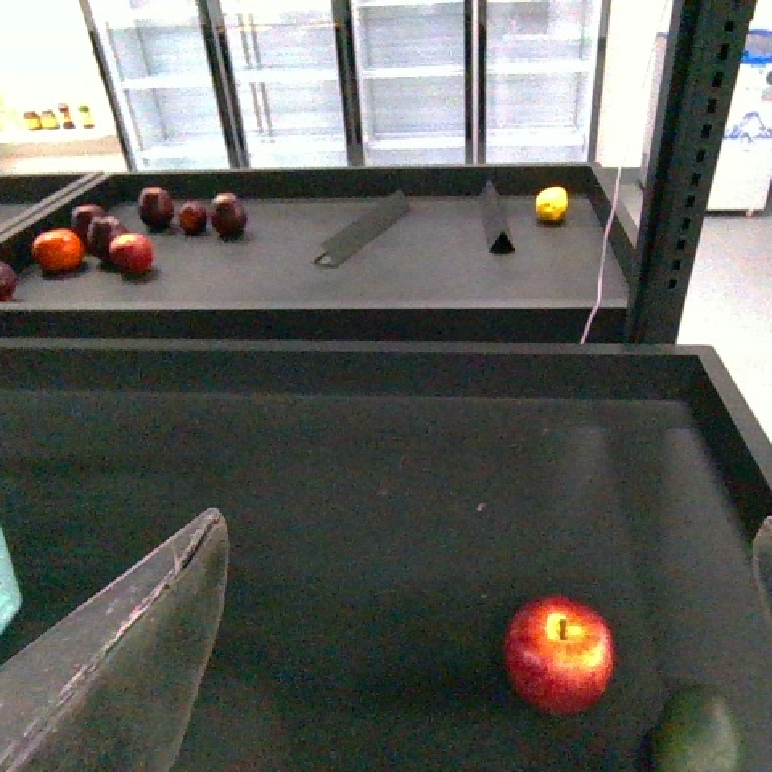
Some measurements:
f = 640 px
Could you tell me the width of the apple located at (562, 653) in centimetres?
8.1

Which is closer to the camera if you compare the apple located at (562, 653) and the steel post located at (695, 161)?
apple

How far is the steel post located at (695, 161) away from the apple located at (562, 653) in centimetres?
52.9

